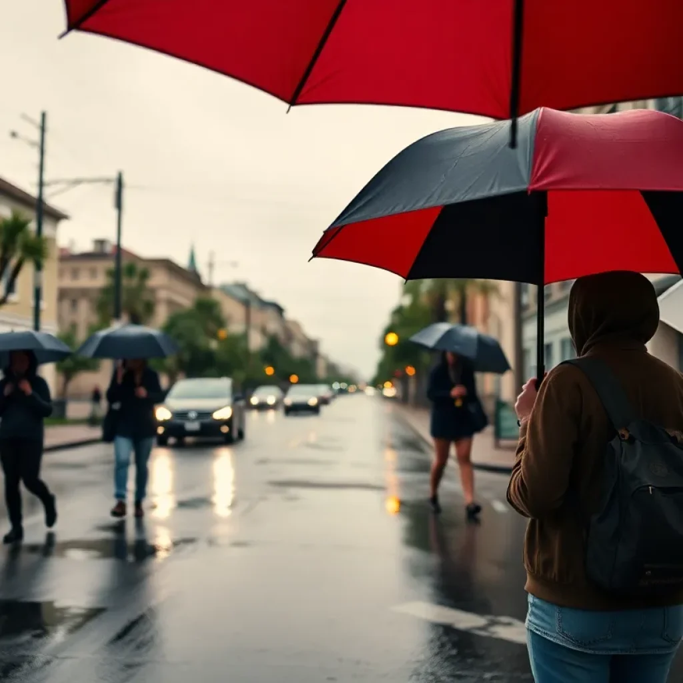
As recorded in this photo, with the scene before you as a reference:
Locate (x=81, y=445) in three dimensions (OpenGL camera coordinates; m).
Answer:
(-6.47, -2.59, -23.50)

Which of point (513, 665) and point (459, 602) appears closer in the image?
point (513, 665)

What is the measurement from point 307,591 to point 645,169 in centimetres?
465

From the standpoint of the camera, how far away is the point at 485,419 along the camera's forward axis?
10.6 metres

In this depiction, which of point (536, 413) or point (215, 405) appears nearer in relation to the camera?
point (536, 413)

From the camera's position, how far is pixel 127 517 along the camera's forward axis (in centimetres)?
1005

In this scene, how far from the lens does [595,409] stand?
7.50ft

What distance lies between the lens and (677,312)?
21.0 feet

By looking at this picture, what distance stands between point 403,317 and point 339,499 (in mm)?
44162

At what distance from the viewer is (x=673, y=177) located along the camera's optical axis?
102 inches

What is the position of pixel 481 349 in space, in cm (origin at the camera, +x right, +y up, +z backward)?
(151, -9, -1020)

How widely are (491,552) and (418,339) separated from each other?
326cm

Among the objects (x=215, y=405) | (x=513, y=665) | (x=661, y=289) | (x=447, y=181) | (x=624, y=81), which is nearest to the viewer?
(x=447, y=181)

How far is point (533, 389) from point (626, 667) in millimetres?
782

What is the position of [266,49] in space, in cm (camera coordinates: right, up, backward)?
(-26, 102, -332)

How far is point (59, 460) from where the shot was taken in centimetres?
1850

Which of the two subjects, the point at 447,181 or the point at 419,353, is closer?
the point at 447,181

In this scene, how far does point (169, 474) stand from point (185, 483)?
4.74ft

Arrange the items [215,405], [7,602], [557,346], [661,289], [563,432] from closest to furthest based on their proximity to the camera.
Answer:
[563,432] → [7,602] → [661,289] → [215,405] → [557,346]

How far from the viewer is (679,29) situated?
3.32m

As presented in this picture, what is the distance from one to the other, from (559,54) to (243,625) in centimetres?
378

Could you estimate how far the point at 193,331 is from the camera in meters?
59.4

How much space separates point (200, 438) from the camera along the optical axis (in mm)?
26203
